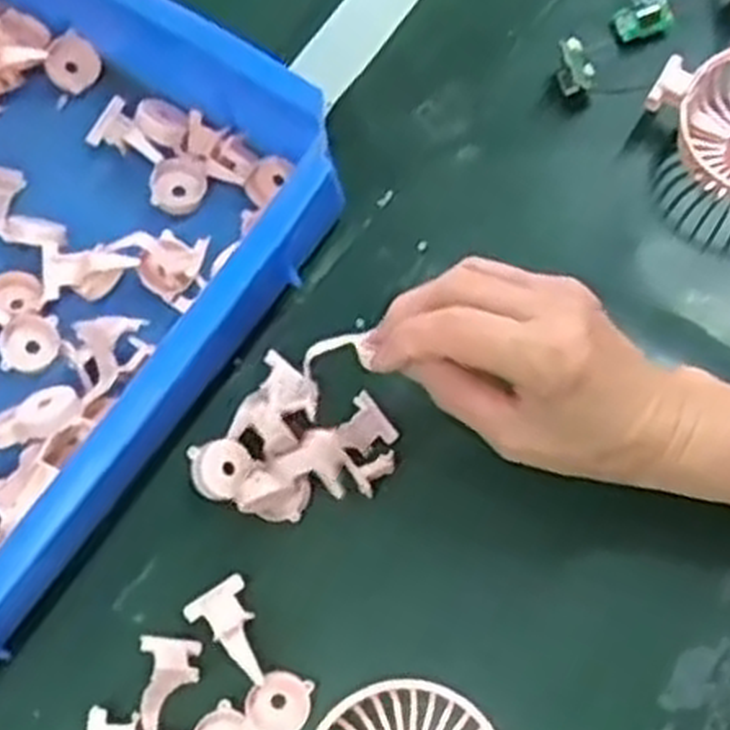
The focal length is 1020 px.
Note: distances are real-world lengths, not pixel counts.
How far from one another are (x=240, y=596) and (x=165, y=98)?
11.11 inches

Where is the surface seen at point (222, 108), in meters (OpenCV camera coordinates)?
(-0.073, -0.133, 0.555)

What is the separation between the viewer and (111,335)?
514mm

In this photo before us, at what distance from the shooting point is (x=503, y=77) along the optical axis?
1.823ft

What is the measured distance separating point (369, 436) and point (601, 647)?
15.1cm

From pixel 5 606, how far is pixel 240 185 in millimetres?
238

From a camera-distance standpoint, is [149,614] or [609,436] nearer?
[609,436]

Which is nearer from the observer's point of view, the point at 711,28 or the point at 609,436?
the point at 609,436

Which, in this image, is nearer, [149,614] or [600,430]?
[600,430]

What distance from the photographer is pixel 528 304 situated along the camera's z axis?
0.42m

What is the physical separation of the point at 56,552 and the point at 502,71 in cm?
33.6

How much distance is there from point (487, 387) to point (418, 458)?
0.07m

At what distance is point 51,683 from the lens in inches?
19.45

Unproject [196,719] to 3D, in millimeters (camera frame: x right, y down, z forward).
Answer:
(-77, 163, 470)

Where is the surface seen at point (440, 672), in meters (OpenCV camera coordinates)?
(0.036, 0.148, 0.484)

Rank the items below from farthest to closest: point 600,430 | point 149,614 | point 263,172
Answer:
point 263,172, point 149,614, point 600,430

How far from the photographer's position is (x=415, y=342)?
0.42 m

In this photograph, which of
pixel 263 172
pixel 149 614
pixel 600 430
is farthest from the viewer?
pixel 263 172

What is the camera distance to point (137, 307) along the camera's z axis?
1.771 feet

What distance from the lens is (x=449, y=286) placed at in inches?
17.02

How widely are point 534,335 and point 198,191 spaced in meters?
0.24

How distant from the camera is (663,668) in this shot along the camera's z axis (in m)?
0.46

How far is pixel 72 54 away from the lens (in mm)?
604
